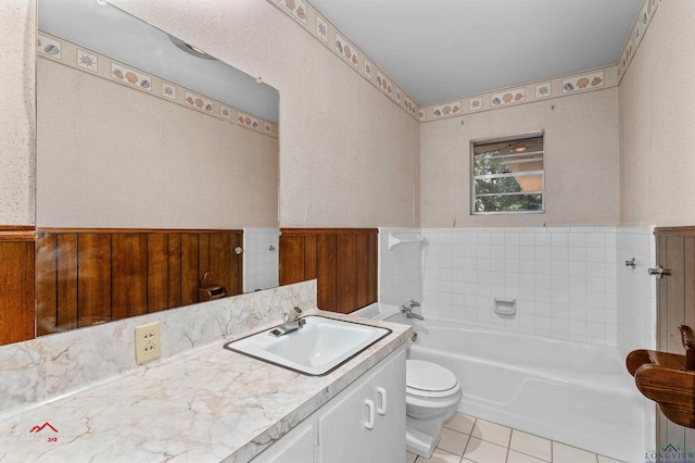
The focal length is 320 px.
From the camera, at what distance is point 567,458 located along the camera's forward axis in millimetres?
1780

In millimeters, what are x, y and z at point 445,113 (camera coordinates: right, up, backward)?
(943, 1130, -3033)

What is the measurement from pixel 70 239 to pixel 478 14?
2.17 m

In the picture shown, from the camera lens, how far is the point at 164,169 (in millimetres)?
1088

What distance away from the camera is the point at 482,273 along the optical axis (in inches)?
113

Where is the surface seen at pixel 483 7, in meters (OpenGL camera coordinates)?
(0.75, 1.23, -1.74)

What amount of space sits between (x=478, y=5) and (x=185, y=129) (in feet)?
5.49

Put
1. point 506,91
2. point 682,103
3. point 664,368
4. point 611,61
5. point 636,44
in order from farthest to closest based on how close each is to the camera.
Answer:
point 506,91
point 611,61
point 636,44
point 682,103
point 664,368

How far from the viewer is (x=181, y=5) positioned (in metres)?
1.15

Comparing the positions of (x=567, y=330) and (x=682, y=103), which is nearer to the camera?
(x=682, y=103)

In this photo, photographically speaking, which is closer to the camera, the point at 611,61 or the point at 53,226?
the point at 53,226

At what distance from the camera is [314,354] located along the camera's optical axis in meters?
1.41

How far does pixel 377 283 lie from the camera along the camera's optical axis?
240 centimetres

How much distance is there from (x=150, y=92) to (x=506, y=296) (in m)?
2.87

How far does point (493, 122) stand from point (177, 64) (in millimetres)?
2584

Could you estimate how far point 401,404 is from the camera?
1327mm

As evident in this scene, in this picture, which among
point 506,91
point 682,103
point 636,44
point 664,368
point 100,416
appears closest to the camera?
point 100,416

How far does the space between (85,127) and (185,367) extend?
762 millimetres

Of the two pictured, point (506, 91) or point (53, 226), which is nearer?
point (53, 226)

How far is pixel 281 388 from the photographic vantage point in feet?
2.84

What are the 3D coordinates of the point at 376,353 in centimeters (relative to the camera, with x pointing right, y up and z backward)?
(10, -43, -111)

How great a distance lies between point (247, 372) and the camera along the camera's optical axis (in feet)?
3.16

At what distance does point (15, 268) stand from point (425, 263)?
2.85m
